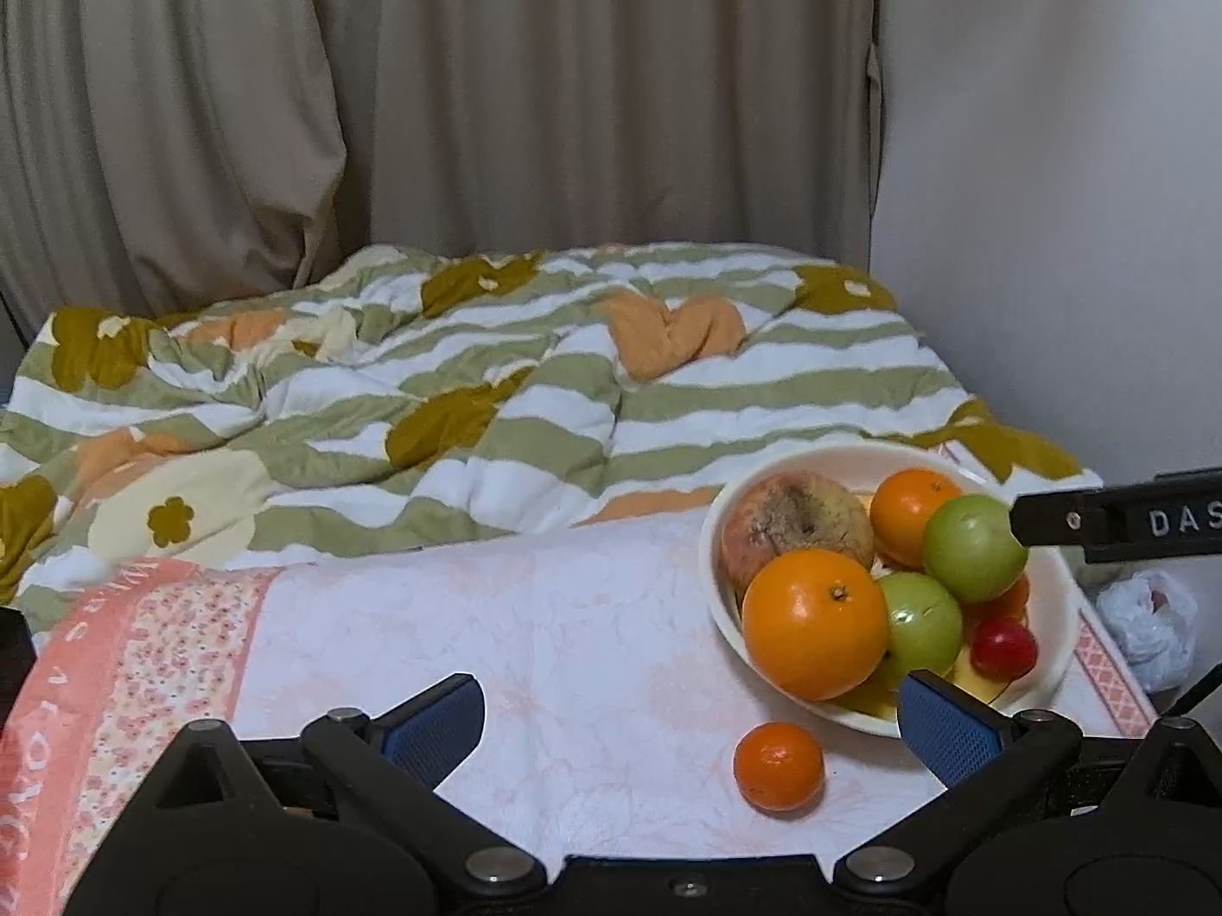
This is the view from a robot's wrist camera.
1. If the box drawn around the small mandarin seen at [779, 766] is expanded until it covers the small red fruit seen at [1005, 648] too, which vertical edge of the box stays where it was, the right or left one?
left
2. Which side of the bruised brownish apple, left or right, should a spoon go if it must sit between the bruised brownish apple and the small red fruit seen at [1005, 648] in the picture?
right
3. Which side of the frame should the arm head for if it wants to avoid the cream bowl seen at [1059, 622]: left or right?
left
